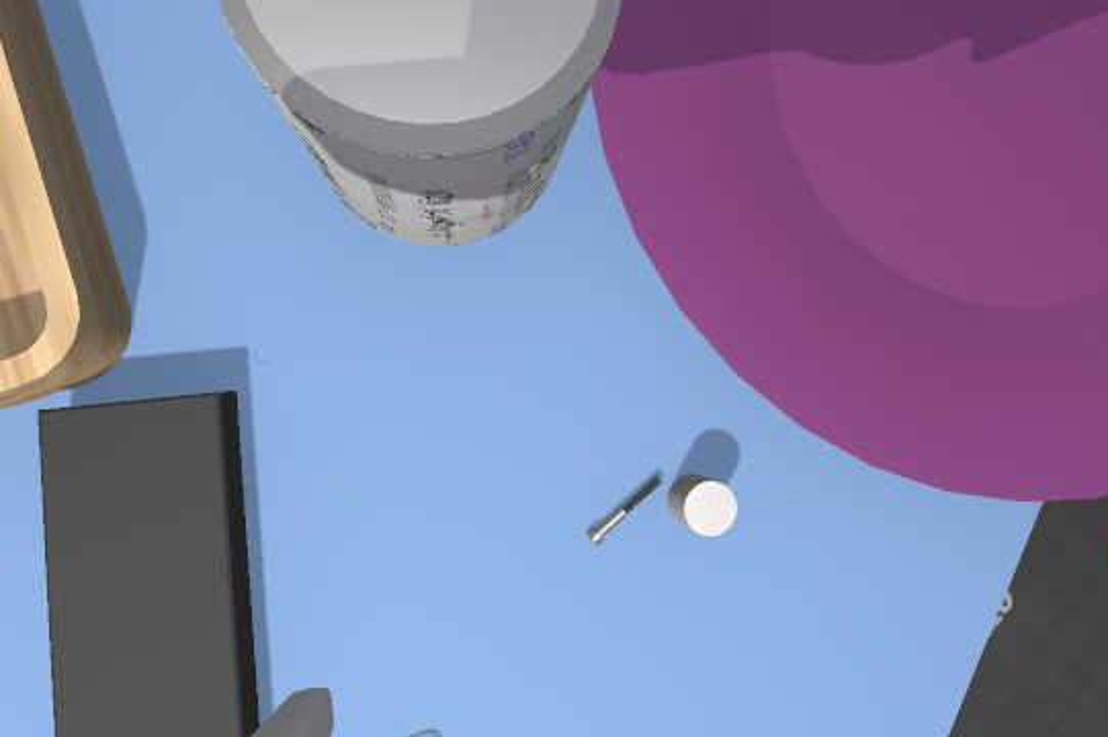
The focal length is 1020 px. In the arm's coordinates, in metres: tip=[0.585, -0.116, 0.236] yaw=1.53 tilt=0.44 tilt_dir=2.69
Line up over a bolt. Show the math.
Bolt: pixel (621, 512)
Where the gripper would land: (570, 503)
Gap right in the picture ≈ 0.014 m
Gap up in the picture ≈ -0.002 m
Picture right, in the arm's axes = (cos(yaw), sin(yaw)) = (cos(1.53), sin(1.53)) = (0.041, 0.999)
Picture up, in the arm's axes = (-sin(yaw), cos(yaw)) = (-0.999, 0.041)
Move = gap right × picture right + gap up × picture up = 0.014 × (0.041, 0.999) + (-0.002) × (-0.999, 0.041) = (0.003, 0.014) m
New position = tip + move = (0.585, -0.116) + (0.003, 0.014) = (0.588, -0.102) m
Length of the move = √(0.003² + 0.014²) = 0.014 m
Already lined up (within 0.02 m)? 0.014 < 0.02, so yes
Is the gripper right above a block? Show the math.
Block: pixel (148, 584)
Where the gripper would land: (570, 503)
Gap right in the picture ≈ -0.102 m
Gap up in the picture ≈ -0.014 m
Picture right, in the arm's axes = (cos(yaw), sin(yaw)) = (cos(1.53), sin(1.53)) = (0.041, 0.999)
Picture up, in the arm's axes = (-sin(yaw), cos(yaw)) = (-0.999, 0.041)
Move = gap right × picture right + gap up × picture up = -0.102 × (0.041, 0.999) + (-0.014) × (-0.999, 0.041) = (0.010, -0.102) m
New position = tip + move = (0.585, -0.116) + (0.010, -0.102) = (0.595, -0.218) m
Length of the move = √(0.010² + (-0.102)²) = 0.102 m
Lined up (within 0.02 m)? 0.102 ≥ 0.02, so no
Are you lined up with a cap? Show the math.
Cap: pixel (701, 504)
Where the gripper would land: (570, 503)
Gap right in the picture ≈ 0.032 m
Gap up in the picture ≈ 0.002 m
Picture right, in the arm's axes = (cos(yaw), sin(yaw)) = (cos(1.53), sin(1.53)) = (0.041, 0.999)
Picture up, in the arm's axes = (-sin(yaw), cos(yaw)) = (-0.999, 0.041)
Move = gap right × picture right + gap up × picture up = 0.032 × (0.041, 0.999) + 0.002 × (-0.999, 0.041) = (-0.001, 0.032) m
New position = tip + move = (0.585, -0.116) + (-0.001, 0.032) = (0.584, -0.084) m
Length of the move = √((-0.001)² + 0.032²) = 0.032 m
Lined up (within 0.02 m)? 0.032 ≥ 0.02, so no
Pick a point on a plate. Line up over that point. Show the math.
Plate: pixel (975, 115)
Where the gripper would land: (570, 503)
Gap right in the picture ≈ 0.122 m
Gap up in the picture ≈ 0.114 m
Picture right, in the arm's axes = (cos(yaw), sin(yaw)) = (cos(1.53), sin(1.53)) = (0.041, 0.999)
Picture up, in the arm's axes = (-sin(yaw), cos(yaw)) = (-0.999, 0.041)
Move = gap right × picture right + gap up × picture up = 0.122 × (0.041, 0.999) + 0.114 × (-0.999, 0.041) = (-0.109, 0.127) m
New position = tip + move = (0.585, -0.116) + (-0.109, 0.127) = (0.476, 0.011) m
Length of the move = √((-0.109)² + 0.127²) = 0.167 m
Already lined up (within 0.02 m)? 0.167 ≥ 0.02, so no
